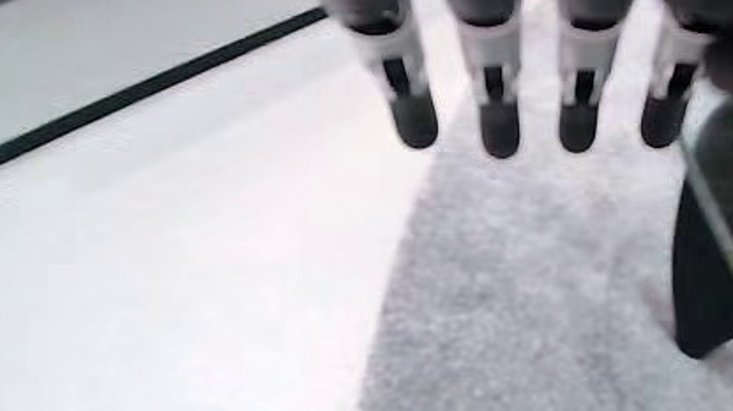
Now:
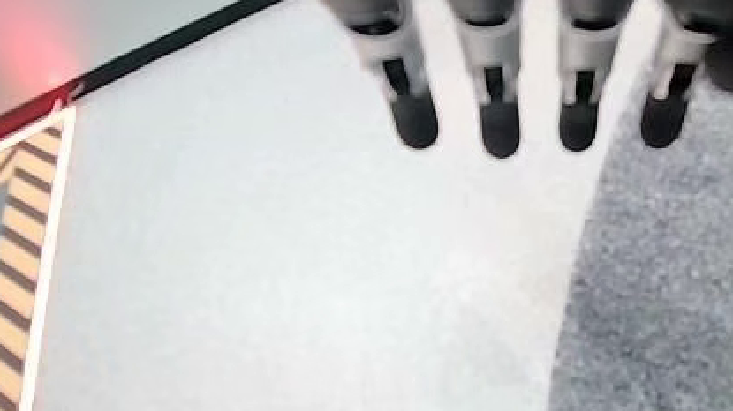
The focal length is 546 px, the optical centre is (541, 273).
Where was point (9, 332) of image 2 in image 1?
out of view
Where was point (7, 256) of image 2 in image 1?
out of view
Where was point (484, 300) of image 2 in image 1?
out of view
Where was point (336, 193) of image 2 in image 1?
[72, 372]
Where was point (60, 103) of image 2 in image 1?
out of view
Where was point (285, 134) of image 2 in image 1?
[7, 312]
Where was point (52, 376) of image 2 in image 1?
out of view
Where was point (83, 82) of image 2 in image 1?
out of view
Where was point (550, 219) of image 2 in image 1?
[325, 363]
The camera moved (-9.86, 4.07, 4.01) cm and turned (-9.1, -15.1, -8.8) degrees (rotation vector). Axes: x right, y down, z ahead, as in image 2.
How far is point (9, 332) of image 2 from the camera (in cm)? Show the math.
Same point in image 1: out of view, so can't triangulate
Estimated depth ≈ 71.1 cm
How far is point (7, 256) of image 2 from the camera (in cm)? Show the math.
Same point in image 1: out of view, so can't triangulate
Estimated depth ≈ 76.8 cm
